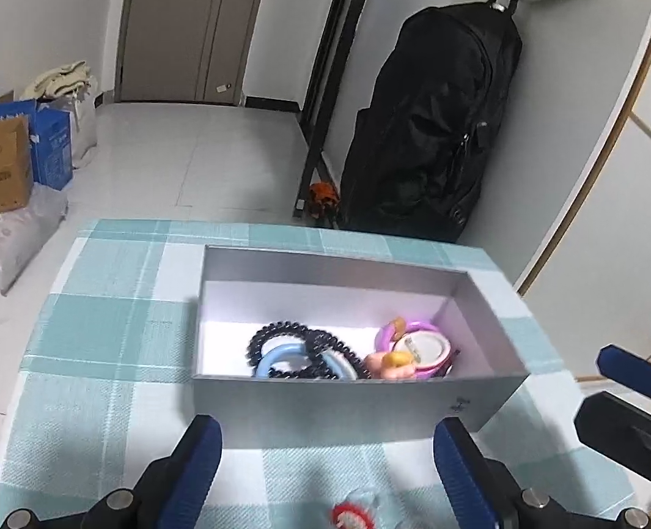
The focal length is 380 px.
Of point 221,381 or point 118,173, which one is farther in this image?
point 118,173

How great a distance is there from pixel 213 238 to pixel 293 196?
1.091m

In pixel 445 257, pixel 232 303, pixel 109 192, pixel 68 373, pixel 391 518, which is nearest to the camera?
pixel 391 518

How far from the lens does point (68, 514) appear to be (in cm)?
11.9

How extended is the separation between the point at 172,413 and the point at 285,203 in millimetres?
1184

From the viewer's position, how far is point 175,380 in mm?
203

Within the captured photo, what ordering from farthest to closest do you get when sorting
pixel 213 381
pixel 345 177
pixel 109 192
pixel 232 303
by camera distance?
pixel 109 192, pixel 345 177, pixel 232 303, pixel 213 381

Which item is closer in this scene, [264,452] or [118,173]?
[264,452]

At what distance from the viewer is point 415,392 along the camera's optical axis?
0.170 m

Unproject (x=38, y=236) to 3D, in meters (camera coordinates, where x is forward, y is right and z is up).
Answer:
(0.815, -0.781, 0.115)

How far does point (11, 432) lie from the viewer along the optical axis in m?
0.138

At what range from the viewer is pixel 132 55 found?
1923 mm

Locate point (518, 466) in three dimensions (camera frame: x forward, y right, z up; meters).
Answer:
(0.201, 0.131, -0.129)

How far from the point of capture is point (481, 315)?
23.8 centimetres

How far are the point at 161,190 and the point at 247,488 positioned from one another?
1.262m

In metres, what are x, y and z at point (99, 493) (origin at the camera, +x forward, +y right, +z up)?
(0.134, -0.113, -0.106)

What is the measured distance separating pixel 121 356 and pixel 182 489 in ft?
0.539

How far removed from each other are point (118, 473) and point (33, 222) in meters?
0.970

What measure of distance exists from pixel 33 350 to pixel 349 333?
0.222 metres

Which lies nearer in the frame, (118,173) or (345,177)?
(345,177)

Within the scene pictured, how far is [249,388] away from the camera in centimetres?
14.7

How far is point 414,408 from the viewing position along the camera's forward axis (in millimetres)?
180

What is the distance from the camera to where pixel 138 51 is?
1916 millimetres
